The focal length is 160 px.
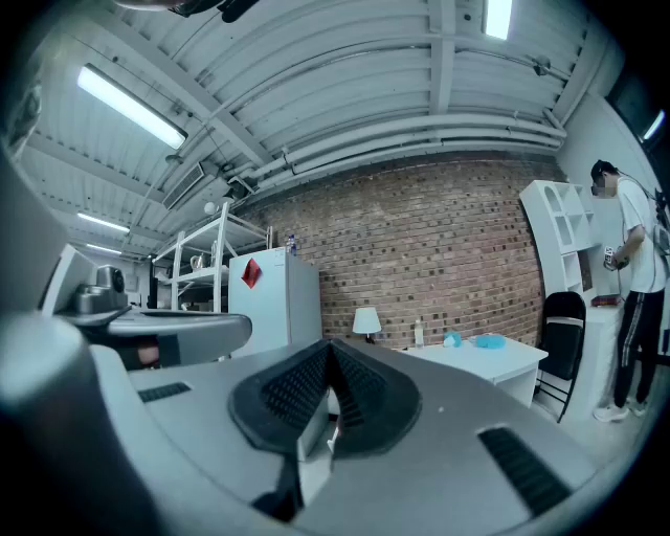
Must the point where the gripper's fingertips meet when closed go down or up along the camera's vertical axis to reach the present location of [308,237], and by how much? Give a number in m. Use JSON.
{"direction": "up", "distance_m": 0.311}

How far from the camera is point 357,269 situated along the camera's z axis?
4.513 feet

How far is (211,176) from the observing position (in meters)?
1.49

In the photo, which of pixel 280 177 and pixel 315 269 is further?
pixel 280 177

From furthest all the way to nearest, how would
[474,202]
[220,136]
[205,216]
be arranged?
[205,216], [220,136], [474,202]

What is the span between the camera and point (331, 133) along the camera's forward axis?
1.47 metres

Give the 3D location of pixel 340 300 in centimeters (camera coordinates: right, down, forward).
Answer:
(7.2, 34.3, 137.4)

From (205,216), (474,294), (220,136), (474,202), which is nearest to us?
(474,294)

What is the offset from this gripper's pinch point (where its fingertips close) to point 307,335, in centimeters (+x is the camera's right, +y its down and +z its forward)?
(-17.1, 46.2, 93.8)

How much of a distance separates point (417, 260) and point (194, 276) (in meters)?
1.96

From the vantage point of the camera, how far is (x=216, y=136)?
4.053ft

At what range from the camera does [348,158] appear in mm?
1402

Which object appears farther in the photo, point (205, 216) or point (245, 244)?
point (205, 216)

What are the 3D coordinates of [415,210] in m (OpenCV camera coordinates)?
(0.740, -0.461, 1.292)

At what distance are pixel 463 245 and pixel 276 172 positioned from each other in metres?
2.00

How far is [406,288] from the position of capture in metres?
1.21

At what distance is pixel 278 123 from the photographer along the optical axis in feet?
4.21

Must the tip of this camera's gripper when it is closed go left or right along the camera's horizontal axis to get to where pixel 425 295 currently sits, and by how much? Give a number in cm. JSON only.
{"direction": "right", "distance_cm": 75.4}

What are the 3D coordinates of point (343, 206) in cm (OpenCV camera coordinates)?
(11.2, -55.5, 152.9)

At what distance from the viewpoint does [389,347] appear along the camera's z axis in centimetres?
116.8

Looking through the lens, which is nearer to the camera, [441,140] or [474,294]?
[474,294]

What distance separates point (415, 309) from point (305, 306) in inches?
34.01

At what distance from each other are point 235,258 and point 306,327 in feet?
2.35

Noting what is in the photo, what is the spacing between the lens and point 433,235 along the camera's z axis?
1206 mm

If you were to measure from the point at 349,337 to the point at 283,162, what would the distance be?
1.75m

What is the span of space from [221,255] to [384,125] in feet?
5.59

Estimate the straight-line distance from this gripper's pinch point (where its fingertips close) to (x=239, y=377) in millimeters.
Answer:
66
